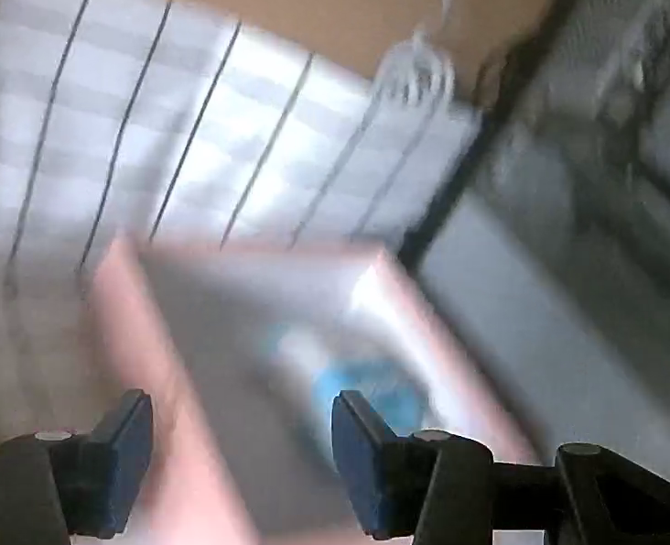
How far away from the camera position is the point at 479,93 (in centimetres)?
48.6

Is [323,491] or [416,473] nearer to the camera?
[416,473]

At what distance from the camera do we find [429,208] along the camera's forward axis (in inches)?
19.36

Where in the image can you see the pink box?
(188, 369)

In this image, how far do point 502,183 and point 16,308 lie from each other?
0.318m

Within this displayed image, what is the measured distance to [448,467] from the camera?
9.1 centimetres

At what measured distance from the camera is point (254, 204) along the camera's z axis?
435mm

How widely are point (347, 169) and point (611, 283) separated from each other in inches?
7.09

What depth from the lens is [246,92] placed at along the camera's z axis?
399mm

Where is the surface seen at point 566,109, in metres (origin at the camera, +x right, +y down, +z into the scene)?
(0.150, -0.101, 0.414)

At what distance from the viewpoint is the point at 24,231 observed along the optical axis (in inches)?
14.44

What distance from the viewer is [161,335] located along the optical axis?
0.311 meters

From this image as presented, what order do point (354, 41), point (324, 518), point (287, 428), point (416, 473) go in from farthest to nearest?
1. point (354, 41)
2. point (287, 428)
3. point (324, 518)
4. point (416, 473)

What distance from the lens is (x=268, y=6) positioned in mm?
388

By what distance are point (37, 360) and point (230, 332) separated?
126 millimetres

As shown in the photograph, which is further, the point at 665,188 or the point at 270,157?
the point at 270,157

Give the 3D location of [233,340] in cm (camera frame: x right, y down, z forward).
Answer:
(-6.2, 4.2, 42.0)

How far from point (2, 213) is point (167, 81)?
0.407 ft
